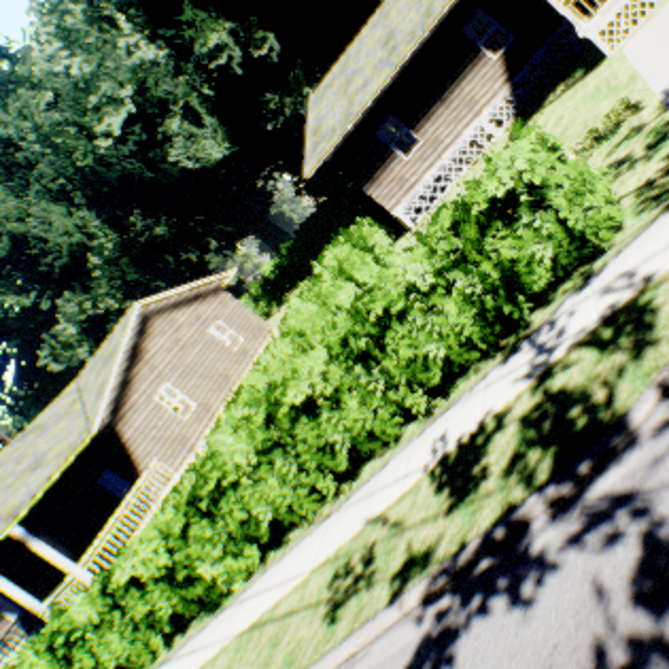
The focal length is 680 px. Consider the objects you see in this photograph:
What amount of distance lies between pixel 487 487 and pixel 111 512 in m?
25.0

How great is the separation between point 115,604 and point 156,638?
117cm

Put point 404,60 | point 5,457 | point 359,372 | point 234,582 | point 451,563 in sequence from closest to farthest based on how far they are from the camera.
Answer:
point 451,563 < point 359,372 < point 234,582 < point 404,60 < point 5,457

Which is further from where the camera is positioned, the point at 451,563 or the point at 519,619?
the point at 451,563

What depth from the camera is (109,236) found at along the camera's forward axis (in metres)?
62.2

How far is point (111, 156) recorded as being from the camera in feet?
173

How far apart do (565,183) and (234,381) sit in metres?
25.1

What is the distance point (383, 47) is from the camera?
23904 millimetres

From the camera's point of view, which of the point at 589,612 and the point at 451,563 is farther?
the point at 451,563

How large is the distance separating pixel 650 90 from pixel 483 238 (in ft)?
19.0

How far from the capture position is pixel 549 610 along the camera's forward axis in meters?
6.17

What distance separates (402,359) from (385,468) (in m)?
1.80

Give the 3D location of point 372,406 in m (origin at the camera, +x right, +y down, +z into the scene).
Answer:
(0.71, 1.13, 11.91)

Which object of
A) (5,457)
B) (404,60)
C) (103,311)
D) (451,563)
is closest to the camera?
(451,563)

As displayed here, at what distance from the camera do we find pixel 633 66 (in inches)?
556

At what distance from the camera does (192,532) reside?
1459 centimetres

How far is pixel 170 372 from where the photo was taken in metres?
30.8

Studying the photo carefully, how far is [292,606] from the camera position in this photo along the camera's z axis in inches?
450

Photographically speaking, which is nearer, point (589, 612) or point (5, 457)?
point (589, 612)

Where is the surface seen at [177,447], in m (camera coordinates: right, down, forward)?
(-5.82, 4.03, 28.85)

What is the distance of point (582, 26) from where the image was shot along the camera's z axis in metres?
16.3

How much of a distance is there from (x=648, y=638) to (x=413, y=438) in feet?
21.1

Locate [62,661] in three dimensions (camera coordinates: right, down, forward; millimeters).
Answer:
(-5804, 6965, 17919)
